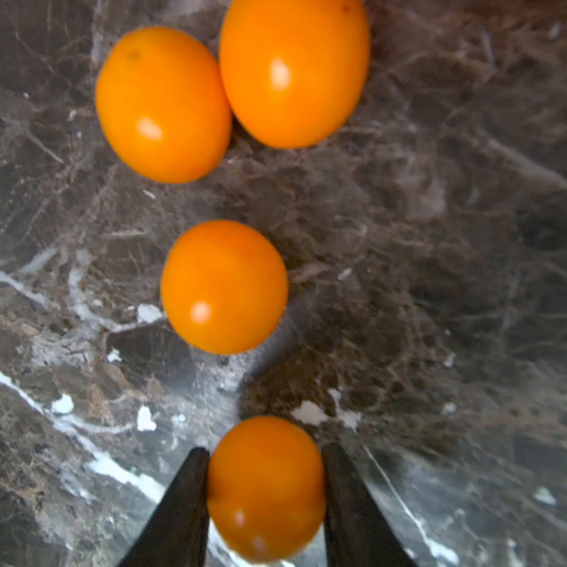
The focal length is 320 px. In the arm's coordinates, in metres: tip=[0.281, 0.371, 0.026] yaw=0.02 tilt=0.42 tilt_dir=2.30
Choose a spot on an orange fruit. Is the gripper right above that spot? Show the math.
Orange fruit: pixel (162, 107)
Going straight down, the gripper lands at: (268, 463)
Error right in the image: about -0.020 m
Error up in the image: about 0.089 m
Image right, in the arm's axes = (cos(yaw), sin(yaw)) = (cos(0.02), sin(0.02)) = (1.000, 0.020)
Image up, in the arm's axes = (-sin(yaw), cos(yaw)) = (-0.020, 1.000)
Move = error right * image right + error up * image up = -0.020 * (1.000, 0.020) + 0.089 * (-0.020, 1.000) = (-0.022, 0.089) m
Goal = tip + move = (0.281, 0.371) + (-0.022, 0.089) = (0.259, 0.460) m
Length of the move = sqrt((-0.022)^2 + 0.089^2) = 0.092 m
Lined up (within 0.02 m)? 0.092 >= 0.02, so no
